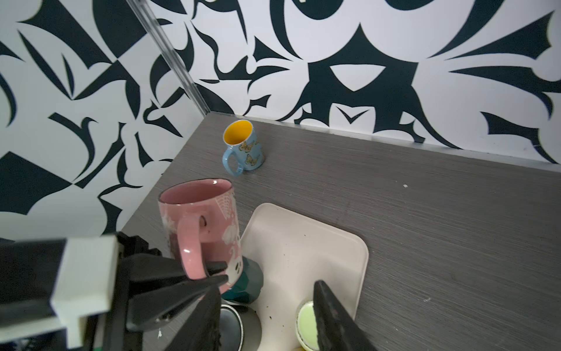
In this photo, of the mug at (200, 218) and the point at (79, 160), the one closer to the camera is the mug at (200, 218).
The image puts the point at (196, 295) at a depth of 0.17 m.
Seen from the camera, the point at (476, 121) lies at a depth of 0.41 m.
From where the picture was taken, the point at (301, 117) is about 0.64 m away.
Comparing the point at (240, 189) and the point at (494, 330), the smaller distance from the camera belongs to the point at (494, 330).
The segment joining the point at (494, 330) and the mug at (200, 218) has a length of 0.46 m.
